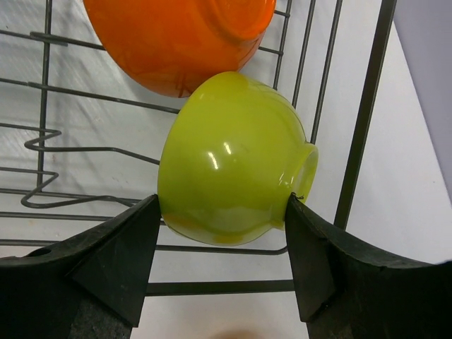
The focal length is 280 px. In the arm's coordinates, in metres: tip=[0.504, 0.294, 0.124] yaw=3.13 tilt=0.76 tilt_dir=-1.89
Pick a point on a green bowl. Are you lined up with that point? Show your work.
Green bowl: at (226, 162)
Spot straight below the gripper: (221, 202)
Gap right in the image: about -0.002 m
Gap up in the image: about 0.024 m
Image right, in the arm's axes = (cos(yaw), sin(yaw)) = (cos(3.13), sin(3.13)) = (-1.000, 0.012)
Image up, in the arm's axes = (-sin(yaw), cos(yaw)) = (-0.012, -1.000)
Move = gap right * image right + gap up * image up = -0.002 * (-1.000, 0.012) + 0.024 * (-0.012, -1.000) = (0.002, -0.024) m
Goal = tip + move = (0.504, 0.294) + (0.002, -0.024) = (0.506, 0.270) m
Length of the move = sqrt(0.002^2 + (-0.024)^2) = 0.024 m
Lined up (within 0.02 m)? 0.024 >= 0.02, so no
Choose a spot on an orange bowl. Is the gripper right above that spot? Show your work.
Orange bowl: at (177, 42)
Spot straight below the gripper: (221, 202)
Gap right in the image: about -0.020 m
Gap up in the image: about 0.081 m
Image right, in the arm's axes = (cos(yaw), sin(yaw)) = (cos(3.13), sin(3.13)) = (-1.000, 0.012)
Image up, in the arm's axes = (-sin(yaw), cos(yaw)) = (-0.012, -1.000)
Move = gap right * image right + gap up * image up = -0.020 * (-1.000, 0.012) + 0.081 * (-0.012, -1.000) = (0.019, -0.081) m
Goal = tip + move = (0.504, 0.294) + (0.019, -0.081) = (0.523, 0.213) m
Length of the move = sqrt(0.019^2 + (-0.081)^2) = 0.083 m
Lined up (within 0.02 m)? 0.083 >= 0.02, so no
